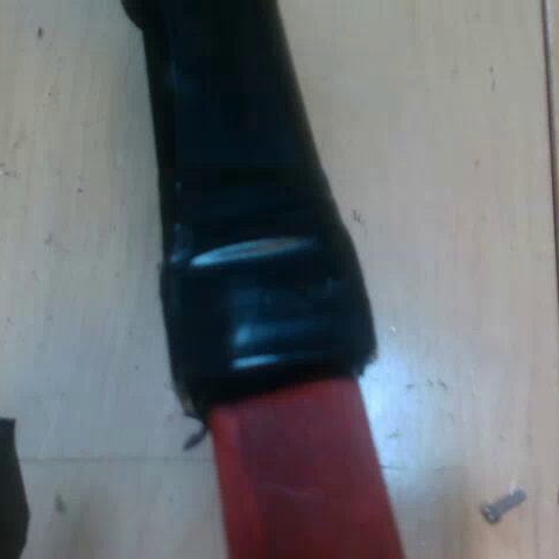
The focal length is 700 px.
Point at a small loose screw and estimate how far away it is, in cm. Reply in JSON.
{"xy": [503, 503], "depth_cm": 20.0}
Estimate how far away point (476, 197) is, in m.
0.23
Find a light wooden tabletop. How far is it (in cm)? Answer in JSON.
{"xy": [23, 234], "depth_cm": 23.0}
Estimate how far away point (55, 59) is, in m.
0.25
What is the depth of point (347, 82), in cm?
23.9
